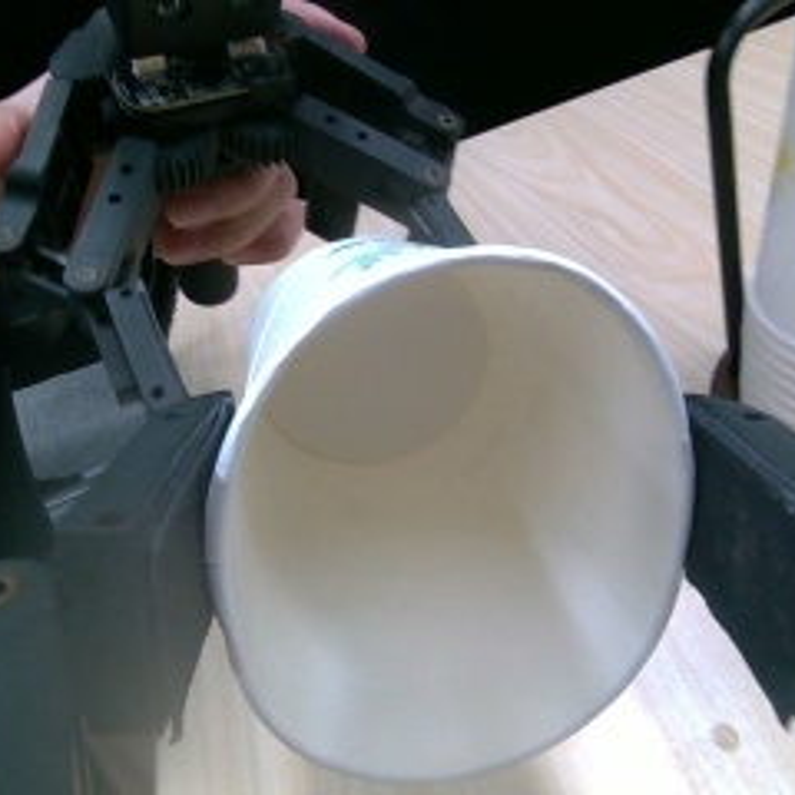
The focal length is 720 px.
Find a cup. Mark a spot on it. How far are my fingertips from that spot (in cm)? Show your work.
Where the fingertips would meet: pixel (449, 451), depth ≈ 11.2 cm
Cup: pixel (448, 495), depth ≈ 14.5 cm
Forward = object depth − fingertip depth = 14.5 − 11.2 = 3.3 cm
Right of the fingertips ≈ 0.3 cm
Down from the fingertips ≈ 1.1 cm
Total distance = √(forward² + right² + down²) = √(3.3² + 0.3² + 1.1²) = 3.5 cm
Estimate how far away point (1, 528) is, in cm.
44.6
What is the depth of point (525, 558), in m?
0.12
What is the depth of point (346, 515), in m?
0.14
